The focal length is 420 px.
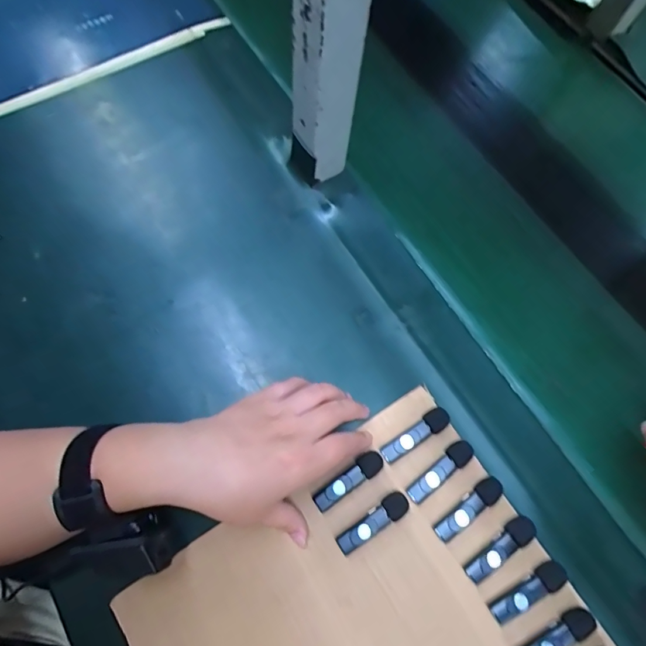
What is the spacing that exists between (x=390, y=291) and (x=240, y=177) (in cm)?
20.5

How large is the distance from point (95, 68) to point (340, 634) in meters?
0.62

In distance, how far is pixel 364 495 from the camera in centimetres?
34.1

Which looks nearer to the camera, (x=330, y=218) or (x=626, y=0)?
(x=330, y=218)

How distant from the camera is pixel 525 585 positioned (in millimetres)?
323

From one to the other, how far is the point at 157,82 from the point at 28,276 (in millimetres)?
271

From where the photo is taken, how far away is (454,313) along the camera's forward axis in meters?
0.42

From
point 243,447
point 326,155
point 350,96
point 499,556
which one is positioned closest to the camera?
point 243,447

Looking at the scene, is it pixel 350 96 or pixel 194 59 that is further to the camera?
pixel 194 59

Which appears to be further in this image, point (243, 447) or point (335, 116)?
point (335, 116)

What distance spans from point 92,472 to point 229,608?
0.15 metres

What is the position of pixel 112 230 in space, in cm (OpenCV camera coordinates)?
(-21.9, -9.6, 43.4)

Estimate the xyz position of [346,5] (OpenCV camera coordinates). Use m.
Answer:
(0.016, -0.210, 0.277)

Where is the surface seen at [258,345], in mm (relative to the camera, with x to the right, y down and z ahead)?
(-61, 21, 394)

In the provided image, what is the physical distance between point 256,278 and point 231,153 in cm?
15.2

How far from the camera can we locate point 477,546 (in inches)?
12.95

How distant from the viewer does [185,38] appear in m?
0.50

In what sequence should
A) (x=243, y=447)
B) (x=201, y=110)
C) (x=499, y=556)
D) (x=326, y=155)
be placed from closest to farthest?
(x=243, y=447)
(x=499, y=556)
(x=326, y=155)
(x=201, y=110)

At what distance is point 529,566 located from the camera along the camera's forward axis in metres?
0.33

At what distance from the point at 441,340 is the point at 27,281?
0.39m

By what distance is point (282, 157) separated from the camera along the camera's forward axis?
0.46 metres

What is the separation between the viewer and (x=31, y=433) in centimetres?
30.9

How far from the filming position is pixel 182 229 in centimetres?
44.9
